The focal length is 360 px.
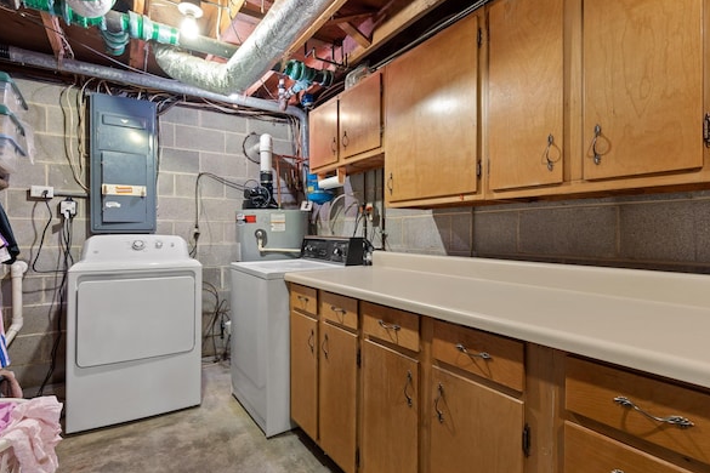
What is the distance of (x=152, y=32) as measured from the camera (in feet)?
6.66

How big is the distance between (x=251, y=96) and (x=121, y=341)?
227cm

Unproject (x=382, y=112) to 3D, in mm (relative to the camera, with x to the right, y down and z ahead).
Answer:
(163, -717, 2079)

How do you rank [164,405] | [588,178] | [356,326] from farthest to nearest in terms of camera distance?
1. [164,405]
2. [356,326]
3. [588,178]

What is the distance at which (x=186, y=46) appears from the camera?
2132mm

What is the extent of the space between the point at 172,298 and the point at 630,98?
2564mm

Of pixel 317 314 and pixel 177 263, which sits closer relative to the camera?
pixel 317 314

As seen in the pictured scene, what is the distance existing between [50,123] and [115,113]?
1.37 ft

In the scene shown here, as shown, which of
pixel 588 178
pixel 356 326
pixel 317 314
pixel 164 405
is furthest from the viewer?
pixel 164 405

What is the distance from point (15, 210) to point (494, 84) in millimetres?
3109

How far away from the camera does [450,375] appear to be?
116cm

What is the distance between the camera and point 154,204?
290 cm

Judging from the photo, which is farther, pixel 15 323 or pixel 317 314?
pixel 15 323

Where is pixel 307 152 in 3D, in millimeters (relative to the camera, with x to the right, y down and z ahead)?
(-465, -837, 3602)

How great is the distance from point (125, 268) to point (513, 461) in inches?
89.8

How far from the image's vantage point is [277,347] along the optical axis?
2.07m

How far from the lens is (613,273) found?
49.1 inches

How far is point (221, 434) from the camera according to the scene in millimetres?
2153

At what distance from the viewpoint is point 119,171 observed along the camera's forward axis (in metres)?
2.76

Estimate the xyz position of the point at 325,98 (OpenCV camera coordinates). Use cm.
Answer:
(-25, -122, 321)

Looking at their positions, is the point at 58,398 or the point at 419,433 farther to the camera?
the point at 58,398

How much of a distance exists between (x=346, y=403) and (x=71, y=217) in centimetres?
245

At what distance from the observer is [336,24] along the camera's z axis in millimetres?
2297
